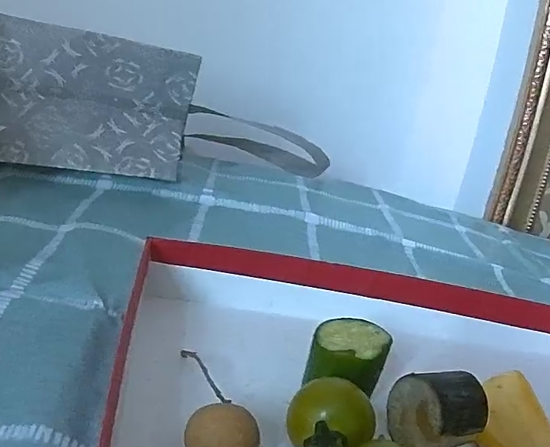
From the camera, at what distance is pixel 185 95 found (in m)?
0.503

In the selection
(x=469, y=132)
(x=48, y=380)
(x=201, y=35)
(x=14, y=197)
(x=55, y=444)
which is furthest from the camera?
(x=469, y=132)

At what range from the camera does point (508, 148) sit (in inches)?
29.31

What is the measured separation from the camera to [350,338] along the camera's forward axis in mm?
243

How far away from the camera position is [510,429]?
9.51 inches

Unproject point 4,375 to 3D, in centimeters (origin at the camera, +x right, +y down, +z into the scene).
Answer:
(-11.8, 6.3, 22.4)

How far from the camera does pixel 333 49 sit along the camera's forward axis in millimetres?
789

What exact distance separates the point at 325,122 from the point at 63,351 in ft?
2.064

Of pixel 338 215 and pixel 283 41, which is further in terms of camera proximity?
pixel 283 41

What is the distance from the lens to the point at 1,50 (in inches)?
18.09

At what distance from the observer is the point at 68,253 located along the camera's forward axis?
348mm

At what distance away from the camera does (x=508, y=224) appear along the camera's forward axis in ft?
2.536

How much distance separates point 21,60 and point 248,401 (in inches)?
15.09

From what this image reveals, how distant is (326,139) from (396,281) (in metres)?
0.512

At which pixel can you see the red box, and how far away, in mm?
(373, 277), 337 mm

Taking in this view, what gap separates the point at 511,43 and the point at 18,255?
71.5cm

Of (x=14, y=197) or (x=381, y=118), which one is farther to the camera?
(x=381, y=118)

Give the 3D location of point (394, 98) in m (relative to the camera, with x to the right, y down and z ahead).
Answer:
(0.173, -0.185, 0.815)
